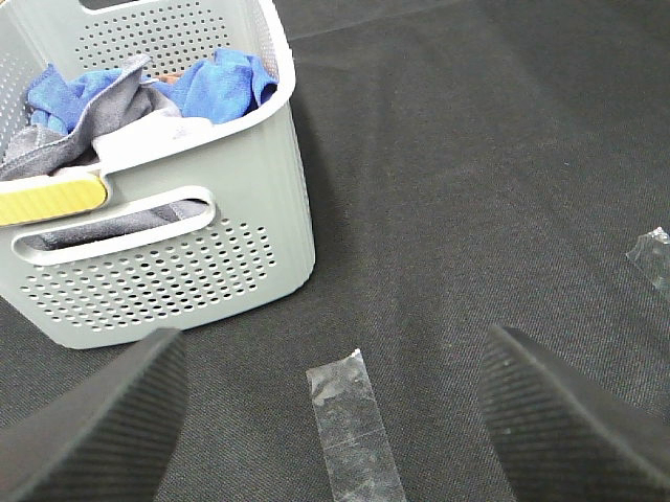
The grey perforated basket at pixel (199, 278) is positioned to the gripper's left.
The bright blue cloth at pixel (221, 82) is positioned to the gripper's left.
The grey-lavender towel at pixel (117, 101) is positioned to the gripper's left.
